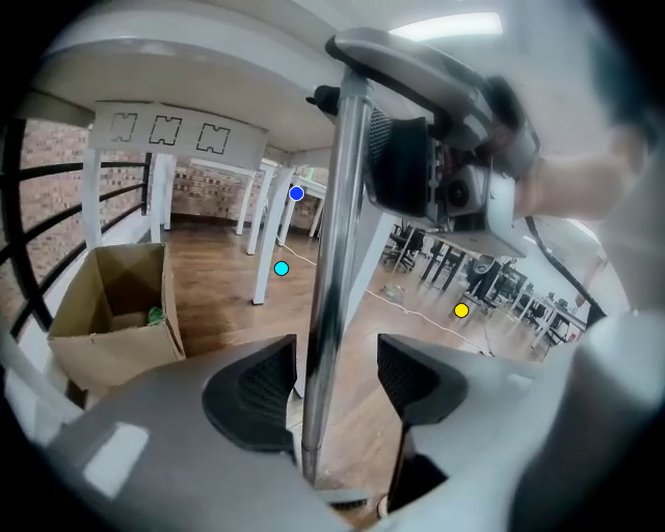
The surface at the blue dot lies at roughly five feet from the camera.
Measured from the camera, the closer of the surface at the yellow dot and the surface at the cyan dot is the surface at the cyan dot.
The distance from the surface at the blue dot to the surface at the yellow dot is seven feet.
